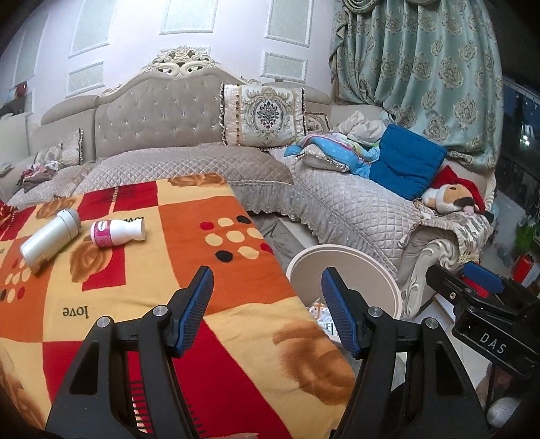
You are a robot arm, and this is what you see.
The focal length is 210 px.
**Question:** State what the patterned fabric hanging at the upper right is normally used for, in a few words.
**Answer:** covering a window

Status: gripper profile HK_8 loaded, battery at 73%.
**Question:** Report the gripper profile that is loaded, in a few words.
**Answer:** HK_8

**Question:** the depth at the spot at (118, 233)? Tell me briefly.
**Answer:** About 12 inches.

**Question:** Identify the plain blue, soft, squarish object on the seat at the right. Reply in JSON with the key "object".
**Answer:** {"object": "cushion"}

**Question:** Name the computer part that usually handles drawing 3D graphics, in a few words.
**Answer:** the graphics card (GPU)

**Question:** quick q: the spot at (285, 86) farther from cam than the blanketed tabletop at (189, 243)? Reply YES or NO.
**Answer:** YES

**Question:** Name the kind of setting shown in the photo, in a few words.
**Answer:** a room in a home

